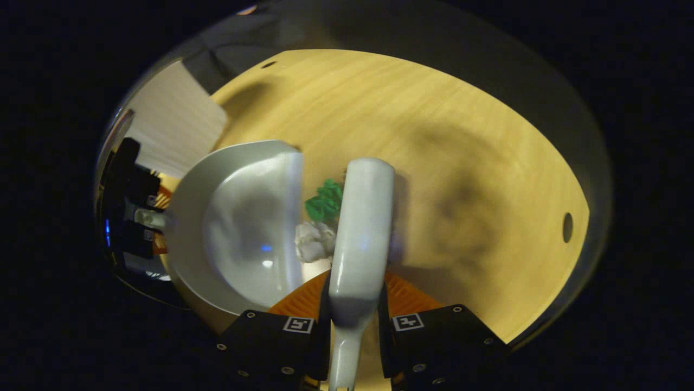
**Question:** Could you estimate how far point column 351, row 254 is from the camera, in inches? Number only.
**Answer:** 4.2

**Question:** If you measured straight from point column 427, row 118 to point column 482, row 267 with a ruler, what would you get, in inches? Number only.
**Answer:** 7.4

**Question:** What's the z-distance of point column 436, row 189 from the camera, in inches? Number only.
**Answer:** 5.8

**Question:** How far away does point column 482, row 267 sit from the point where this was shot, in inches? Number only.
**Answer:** 4.6

